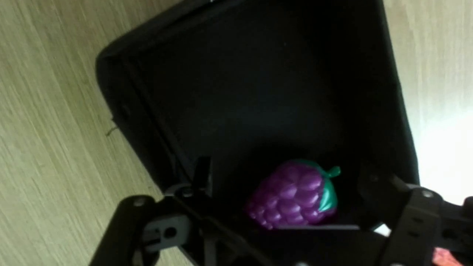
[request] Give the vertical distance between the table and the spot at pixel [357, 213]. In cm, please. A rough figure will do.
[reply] 5 centimeters
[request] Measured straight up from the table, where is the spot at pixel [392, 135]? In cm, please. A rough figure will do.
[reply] 5 centimeters
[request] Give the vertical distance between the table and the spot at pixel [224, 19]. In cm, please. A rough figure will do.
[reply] 0 centimeters
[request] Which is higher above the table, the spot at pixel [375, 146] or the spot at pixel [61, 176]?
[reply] The spot at pixel [375, 146]
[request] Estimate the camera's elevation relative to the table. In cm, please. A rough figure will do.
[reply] 19 centimeters
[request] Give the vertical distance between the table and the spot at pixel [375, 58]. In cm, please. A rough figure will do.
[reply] 5 centimeters
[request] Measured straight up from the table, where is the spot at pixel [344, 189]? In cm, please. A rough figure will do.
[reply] 3 centimeters
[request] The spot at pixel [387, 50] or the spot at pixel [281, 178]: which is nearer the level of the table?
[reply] The spot at pixel [281, 178]
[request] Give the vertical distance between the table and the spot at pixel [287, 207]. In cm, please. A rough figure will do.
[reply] 5 centimeters
